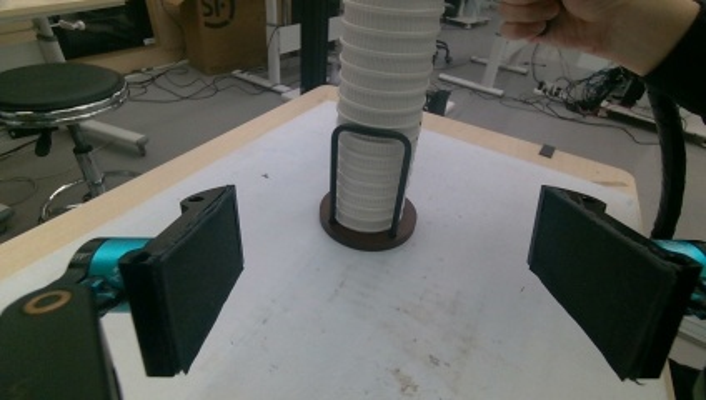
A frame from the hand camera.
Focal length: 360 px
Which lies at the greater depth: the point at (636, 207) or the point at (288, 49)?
The point at (288, 49)
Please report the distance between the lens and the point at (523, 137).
2.13m
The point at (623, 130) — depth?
2.32m
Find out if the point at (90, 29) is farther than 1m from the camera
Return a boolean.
True
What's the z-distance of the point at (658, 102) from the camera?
0.33m
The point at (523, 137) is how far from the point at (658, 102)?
1.97m
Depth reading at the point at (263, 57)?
2.65m
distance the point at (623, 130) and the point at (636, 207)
2.34m
